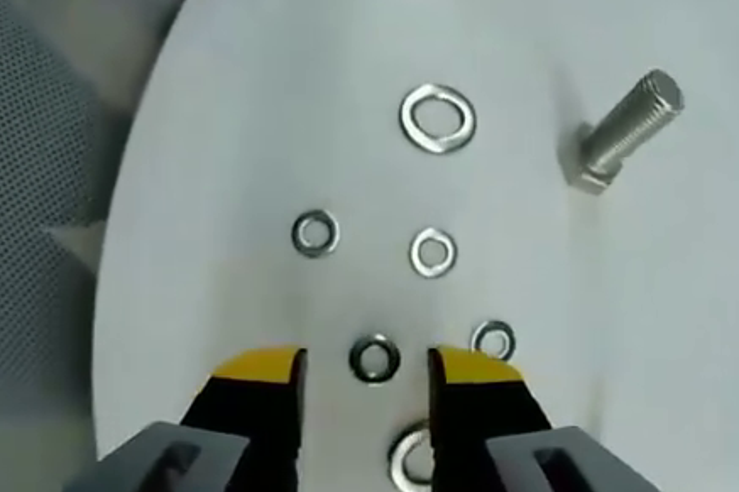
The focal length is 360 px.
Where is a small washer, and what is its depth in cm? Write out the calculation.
Location: (437, 144)
Opposite edges: (411, 92), (463, 144)
Size in the image = sqrt((463 - 411)^2 + (144 - 92)^2) = 74 px
True size: about 3.3 cm
Distance from the camera = focal length * true size / size in the image = 360 * 3.3 / 74 = 16.1 cm
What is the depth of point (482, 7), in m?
0.179
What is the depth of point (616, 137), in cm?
11.0
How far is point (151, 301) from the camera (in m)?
0.130
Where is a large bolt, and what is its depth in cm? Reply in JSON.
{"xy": [651, 102], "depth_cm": 8.6}
